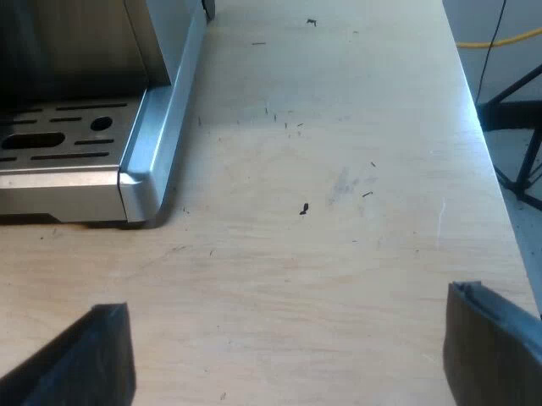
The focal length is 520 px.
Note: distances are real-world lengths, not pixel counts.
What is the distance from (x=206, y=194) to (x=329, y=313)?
0.16m

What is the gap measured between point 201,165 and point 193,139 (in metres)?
0.04

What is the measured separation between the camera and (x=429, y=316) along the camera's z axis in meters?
0.37

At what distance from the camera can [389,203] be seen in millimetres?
437

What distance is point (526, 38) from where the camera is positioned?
3.761ft

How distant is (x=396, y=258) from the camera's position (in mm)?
401

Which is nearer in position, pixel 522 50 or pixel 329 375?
pixel 329 375

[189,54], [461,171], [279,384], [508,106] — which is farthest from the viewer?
[508,106]

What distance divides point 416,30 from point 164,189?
35.9cm

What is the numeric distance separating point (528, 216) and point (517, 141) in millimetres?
299

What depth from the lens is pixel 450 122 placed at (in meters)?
0.50

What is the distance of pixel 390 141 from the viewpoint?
48.6 cm

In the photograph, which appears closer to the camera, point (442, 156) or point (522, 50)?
point (442, 156)

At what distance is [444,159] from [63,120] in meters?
0.34

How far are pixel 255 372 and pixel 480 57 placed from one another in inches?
42.11

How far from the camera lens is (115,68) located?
1.557ft

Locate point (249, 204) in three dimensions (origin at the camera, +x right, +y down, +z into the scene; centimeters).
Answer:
(-2.6, -0.7, 45.2)

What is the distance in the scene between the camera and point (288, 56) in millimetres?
594

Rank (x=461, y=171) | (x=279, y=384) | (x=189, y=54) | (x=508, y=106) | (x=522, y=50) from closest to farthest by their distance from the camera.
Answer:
(x=279, y=384) < (x=461, y=171) < (x=189, y=54) < (x=522, y=50) < (x=508, y=106)

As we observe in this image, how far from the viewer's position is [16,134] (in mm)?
454

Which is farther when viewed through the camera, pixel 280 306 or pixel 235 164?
pixel 235 164

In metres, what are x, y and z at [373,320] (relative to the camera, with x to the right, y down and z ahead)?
(0.067, 0.077, 0.368)

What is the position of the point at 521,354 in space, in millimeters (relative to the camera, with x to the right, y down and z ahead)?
(38, 22, 82)
